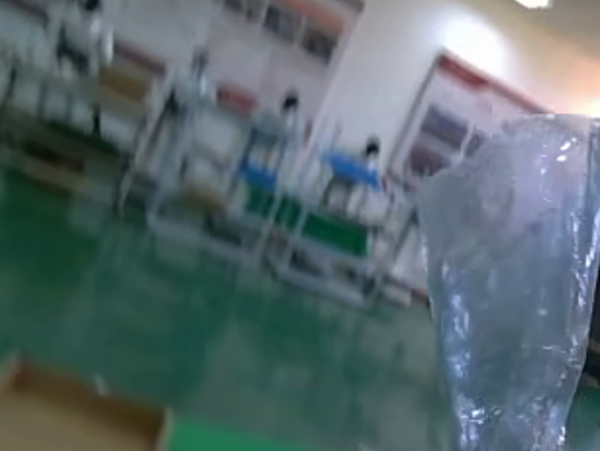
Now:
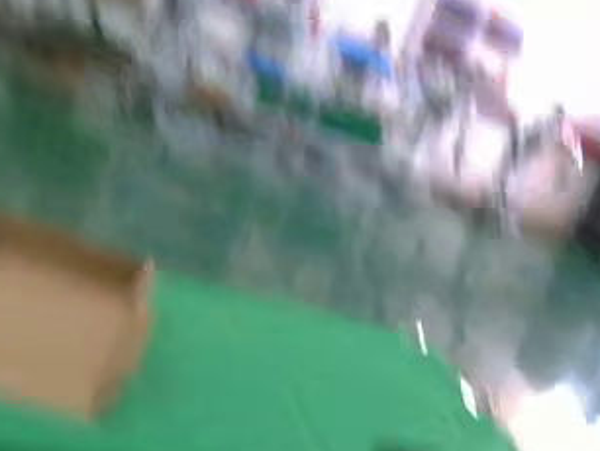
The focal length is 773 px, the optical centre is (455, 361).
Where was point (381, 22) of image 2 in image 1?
[372, 137]
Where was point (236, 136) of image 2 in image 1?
[224, 240]
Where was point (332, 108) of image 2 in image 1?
[319, 216]
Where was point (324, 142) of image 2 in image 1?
[309, 248]
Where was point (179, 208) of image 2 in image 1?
[166, 310]
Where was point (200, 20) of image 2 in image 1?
[198, 130]
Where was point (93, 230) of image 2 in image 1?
[81, 331]
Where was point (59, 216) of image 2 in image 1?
[49, 317]
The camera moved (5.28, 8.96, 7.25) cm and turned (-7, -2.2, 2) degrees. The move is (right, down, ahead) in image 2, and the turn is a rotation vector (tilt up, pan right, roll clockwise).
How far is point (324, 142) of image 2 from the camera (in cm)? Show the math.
In image 1: (309, 248)
Lens distortion: small
With the camera's turn undone = (309, 248) rotated by (7, 2.2, -2) degrees = (331, 155)
Parallax in y = 155 - 142 = 13 px
Pixels from centre = 155 - 361 = -206 px
Depth = (focal length * move down - pixels from centre * move ahead) / parallax = (773 * 8.96 - (-206) * 7.25) / 13 = (6926.08 - (-1493.5)) / 13 = 8419.58 / 13 = 647.7 cm
